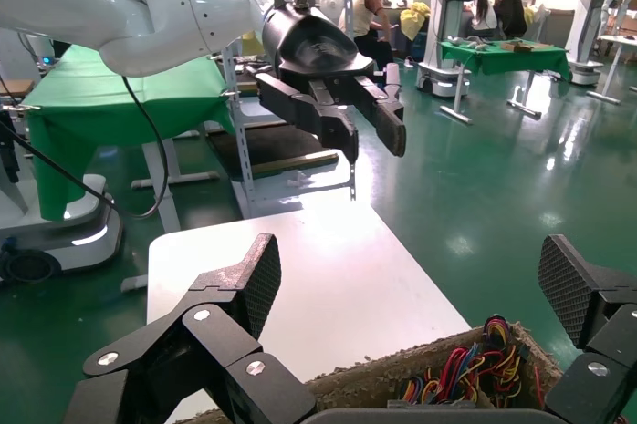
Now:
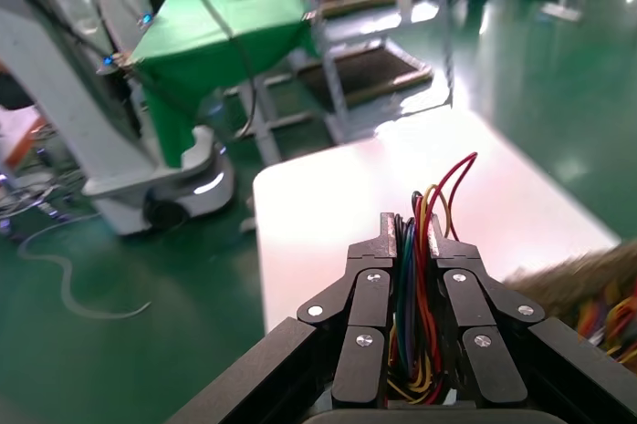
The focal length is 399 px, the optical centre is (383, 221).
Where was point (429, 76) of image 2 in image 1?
[334, 157]
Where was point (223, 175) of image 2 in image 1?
[108, 228]
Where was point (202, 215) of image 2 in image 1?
[75, 270]
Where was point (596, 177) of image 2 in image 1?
[474, 260]
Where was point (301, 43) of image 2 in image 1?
[216, 118]
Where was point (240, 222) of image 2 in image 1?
[122, 279]
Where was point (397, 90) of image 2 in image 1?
[303, 167]
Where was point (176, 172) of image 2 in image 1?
[51, 222]
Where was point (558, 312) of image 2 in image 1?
[395, 386]
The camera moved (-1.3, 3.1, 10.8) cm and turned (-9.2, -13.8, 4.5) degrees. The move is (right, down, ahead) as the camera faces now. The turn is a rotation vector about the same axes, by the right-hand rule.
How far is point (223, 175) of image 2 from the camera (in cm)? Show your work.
Match in image 1: (108, 228)
Lens distortion: small
Without the rotation = (108, 228) rotated by (9.2, 13.8, -4.5) degrees = (229, 182)
Parallax in y = 182 - 175 = 7 px, too small to triangulate
Estimated depth ≈ 203.6 cm
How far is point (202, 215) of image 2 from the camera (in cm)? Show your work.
Match in image 1: (75, 270)
Lens distortion: small
Without the rotation = (75, 270) rotated by (9.2, 13.8, -4.5) degrees = (210, 220)
Parallax in x = 210 - 202 = 8 px, too small to triangulate
Estimated depth ≈ 210.0 cm
